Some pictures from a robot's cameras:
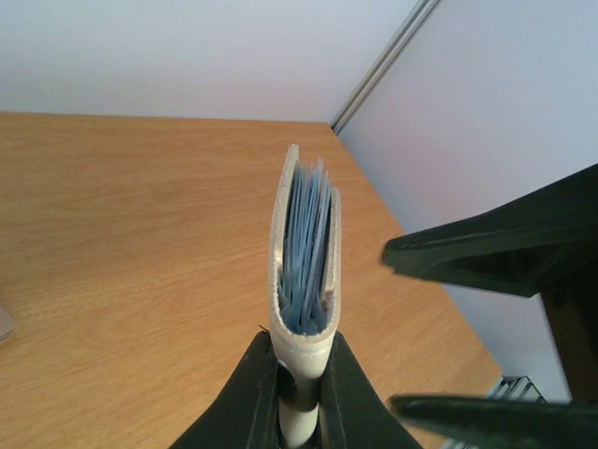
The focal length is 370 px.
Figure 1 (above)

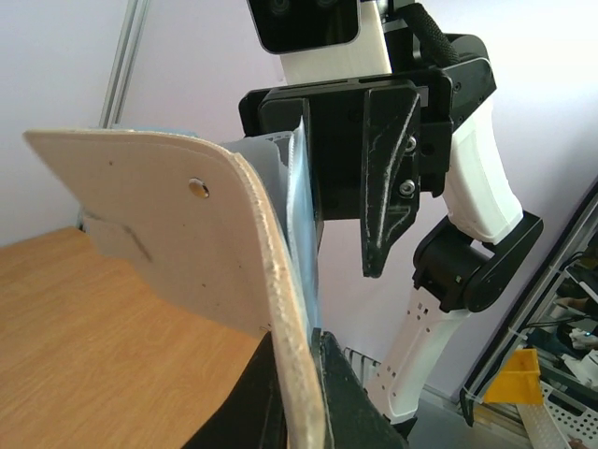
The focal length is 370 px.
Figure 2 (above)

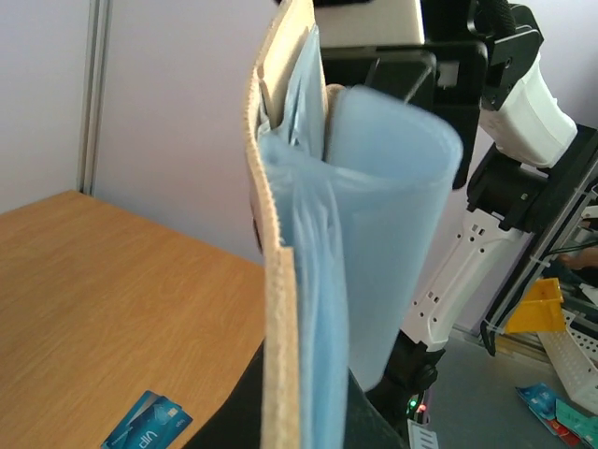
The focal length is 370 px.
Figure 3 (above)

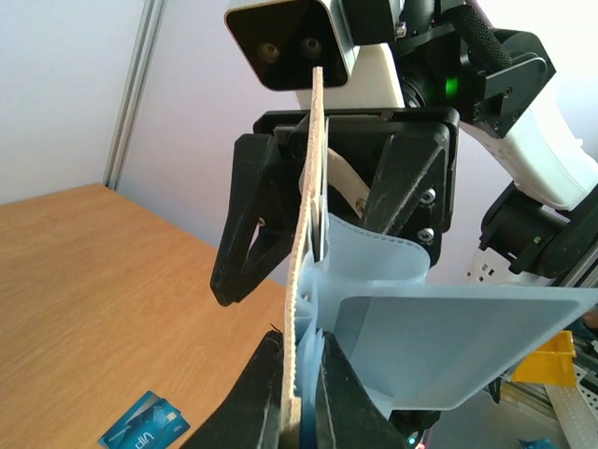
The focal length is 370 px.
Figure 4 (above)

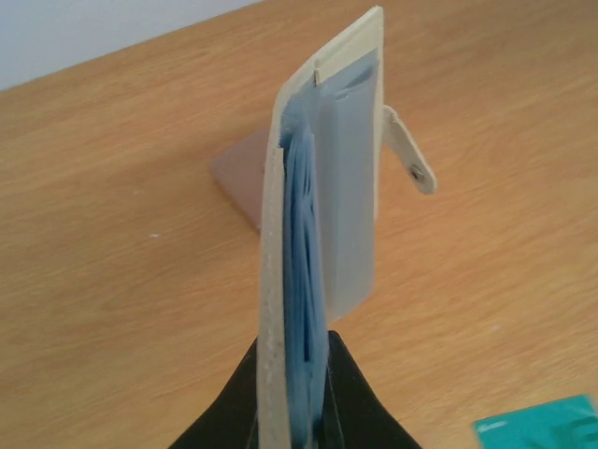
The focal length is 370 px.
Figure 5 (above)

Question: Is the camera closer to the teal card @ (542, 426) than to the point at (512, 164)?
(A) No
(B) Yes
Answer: (B)

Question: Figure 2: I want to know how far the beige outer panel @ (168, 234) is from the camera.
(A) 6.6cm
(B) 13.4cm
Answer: (B)

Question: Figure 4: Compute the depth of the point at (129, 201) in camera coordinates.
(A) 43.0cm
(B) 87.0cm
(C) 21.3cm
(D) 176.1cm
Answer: (B)

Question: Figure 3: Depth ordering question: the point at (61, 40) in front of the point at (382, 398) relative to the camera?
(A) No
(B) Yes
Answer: (A)

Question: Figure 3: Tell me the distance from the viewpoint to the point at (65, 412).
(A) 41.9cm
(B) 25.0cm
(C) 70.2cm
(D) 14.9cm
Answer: (A)

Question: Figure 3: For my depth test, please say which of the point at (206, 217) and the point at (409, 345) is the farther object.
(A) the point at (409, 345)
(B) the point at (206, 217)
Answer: (B)

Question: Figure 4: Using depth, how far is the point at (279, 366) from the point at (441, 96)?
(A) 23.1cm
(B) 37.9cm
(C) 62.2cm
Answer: (A)

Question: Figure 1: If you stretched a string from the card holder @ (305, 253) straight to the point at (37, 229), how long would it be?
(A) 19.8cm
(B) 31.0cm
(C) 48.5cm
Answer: (C)

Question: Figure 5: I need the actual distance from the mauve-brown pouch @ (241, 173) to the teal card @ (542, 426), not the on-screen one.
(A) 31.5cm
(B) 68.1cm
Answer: (A)

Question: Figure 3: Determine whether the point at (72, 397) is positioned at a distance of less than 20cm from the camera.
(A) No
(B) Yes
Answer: (A)

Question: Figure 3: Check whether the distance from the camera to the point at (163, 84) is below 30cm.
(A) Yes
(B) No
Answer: (B)

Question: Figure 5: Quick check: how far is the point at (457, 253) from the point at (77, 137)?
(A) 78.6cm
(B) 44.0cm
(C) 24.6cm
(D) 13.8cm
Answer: (B)

